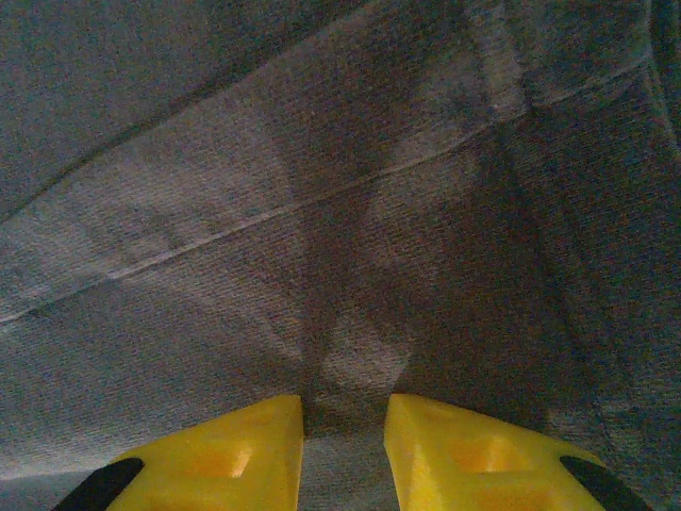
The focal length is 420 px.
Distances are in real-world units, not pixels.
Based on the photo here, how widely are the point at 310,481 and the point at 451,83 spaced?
94 millimetres

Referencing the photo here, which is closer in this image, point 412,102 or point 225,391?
point 412,102

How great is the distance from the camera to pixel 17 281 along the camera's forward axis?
4.39 inches

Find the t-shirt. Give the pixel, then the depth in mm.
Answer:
(320, 160), 82 mm

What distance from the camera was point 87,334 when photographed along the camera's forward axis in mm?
110

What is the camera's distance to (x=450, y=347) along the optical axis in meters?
0.084

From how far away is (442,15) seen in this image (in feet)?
0.230

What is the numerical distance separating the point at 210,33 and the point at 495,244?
0.223 ft

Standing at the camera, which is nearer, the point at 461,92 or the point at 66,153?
the point at 461,92

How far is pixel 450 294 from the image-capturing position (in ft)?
0.268

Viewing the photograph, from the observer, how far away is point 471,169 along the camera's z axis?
2.96 inches

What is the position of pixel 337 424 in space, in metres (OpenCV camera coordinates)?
(-0.001, 0.038, 0.096)

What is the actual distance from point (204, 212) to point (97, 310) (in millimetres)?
43

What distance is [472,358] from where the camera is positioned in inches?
3.30

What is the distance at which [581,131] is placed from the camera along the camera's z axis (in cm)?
6.9

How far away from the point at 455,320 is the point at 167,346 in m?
0.069

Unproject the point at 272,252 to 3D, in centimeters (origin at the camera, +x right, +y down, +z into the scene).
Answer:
(-1.4, -0.2, 9.0)
